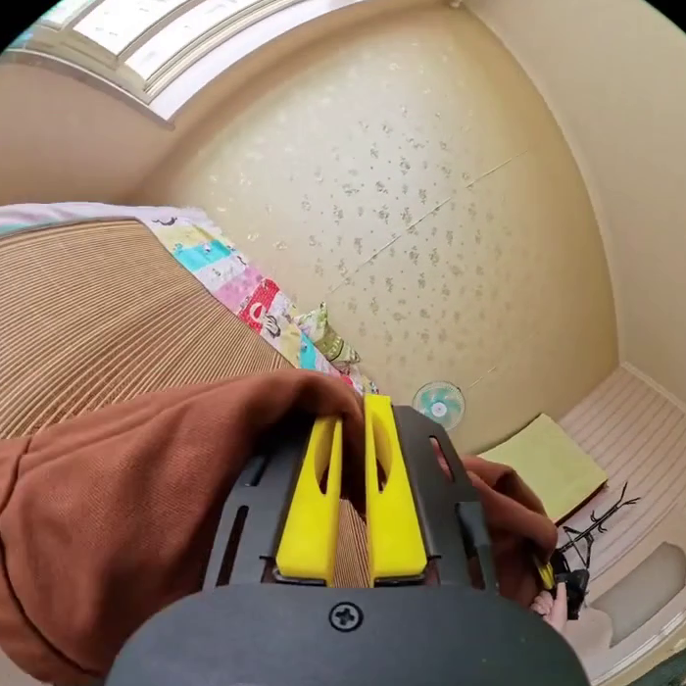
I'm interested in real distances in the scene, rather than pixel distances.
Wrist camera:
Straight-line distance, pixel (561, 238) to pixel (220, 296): 259 centimetres.
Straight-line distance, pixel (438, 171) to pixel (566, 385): 257 centimetres.
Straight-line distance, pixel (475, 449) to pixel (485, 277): 175 centimetres.
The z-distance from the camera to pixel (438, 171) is 171 centimetres.
